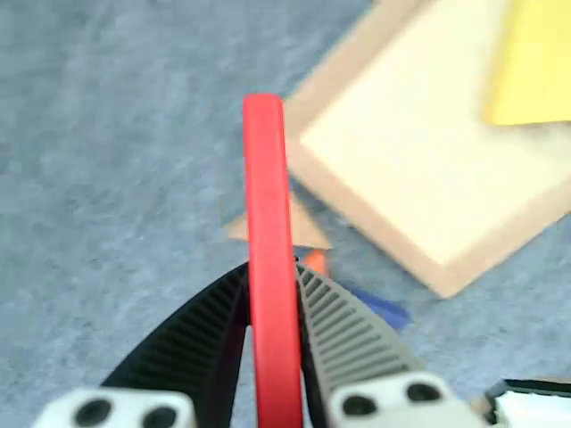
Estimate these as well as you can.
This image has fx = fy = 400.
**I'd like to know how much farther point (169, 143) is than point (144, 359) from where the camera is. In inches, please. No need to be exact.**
My estimate is 3 inches.

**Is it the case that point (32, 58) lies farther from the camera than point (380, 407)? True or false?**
True.

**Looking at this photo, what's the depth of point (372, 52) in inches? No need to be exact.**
I'd estimate 5 inches.

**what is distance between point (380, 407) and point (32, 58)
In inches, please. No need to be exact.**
Close to 6 inches.

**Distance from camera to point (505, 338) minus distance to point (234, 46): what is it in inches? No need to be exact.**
3 inches.

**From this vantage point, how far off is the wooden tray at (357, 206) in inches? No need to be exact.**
It's 6 inches away.

